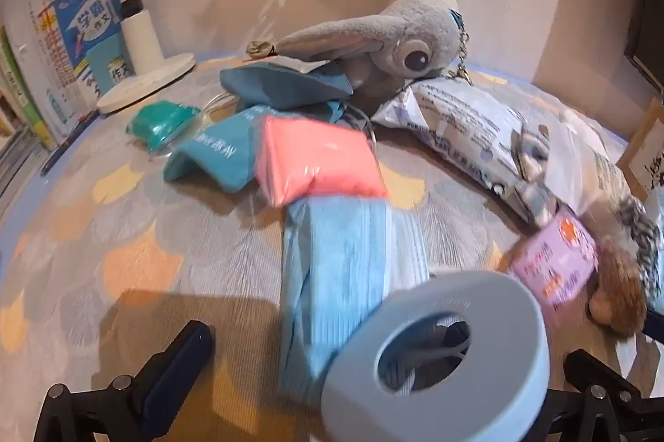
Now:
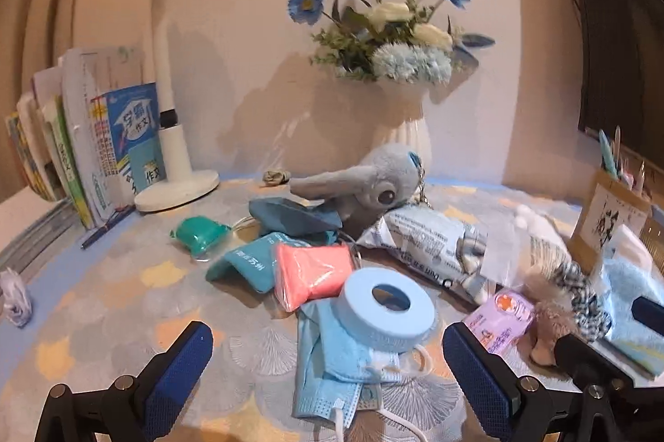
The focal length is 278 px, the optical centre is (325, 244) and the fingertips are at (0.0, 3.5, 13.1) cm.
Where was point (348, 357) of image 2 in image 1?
[349, 308]
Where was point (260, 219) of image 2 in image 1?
[237, 93]
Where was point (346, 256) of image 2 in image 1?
[358, 136]
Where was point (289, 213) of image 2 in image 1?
[276, 78]
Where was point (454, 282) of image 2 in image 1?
[507, 188]
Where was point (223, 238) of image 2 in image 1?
[190, 123]
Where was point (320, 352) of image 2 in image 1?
[309, 299]
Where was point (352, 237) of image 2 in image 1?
[364, 112]
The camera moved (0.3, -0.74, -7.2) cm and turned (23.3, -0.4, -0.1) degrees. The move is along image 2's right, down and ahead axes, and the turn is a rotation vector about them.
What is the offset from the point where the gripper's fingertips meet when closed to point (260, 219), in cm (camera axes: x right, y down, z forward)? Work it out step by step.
Match in image 1: (237, 93)
Lens distortion: too large to triangulate
Estimated depth: about 25.9 cm
Right of the camera = (x - centre x) * depth / focal length = (260 - 325) * 25.9 / 278 = -6.1 cm
Down from the camera = (y - centre y) * depth / focal length = (219 - 244) * 25.9 / 278 = -2.3 cm
Offset = (right, down, depth) - fingertips = (-6.1, -2.3, 25.9) - (0.0, 3.5, 13.1) = (-6.1, -5.8, 12.8) cm
Would the fingertips close on that exact spot? no
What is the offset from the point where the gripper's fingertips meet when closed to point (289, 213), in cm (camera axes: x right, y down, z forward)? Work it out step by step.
Match in image 1: (276, 78)
Lens distortion: too large to triangulate
Estimated depth: about 25.1 cm
Right of the camera = (x - centre x) * depth / focal length = (289 - 325) * 25.1 / 278 = -3.3 cm
Down from the camera = (y - centre y) * depth / focal length = (213 - 244) * 25.1 / 278 = -2.8 cm
Offset = (right, down, depth) - fingertips = (-3.3, -2.8, 25.1) - (0.0, 3.5, 13.1) = (-3.3, -6.3, 12.0) cm
Would the fingertips close on that exact spot? no
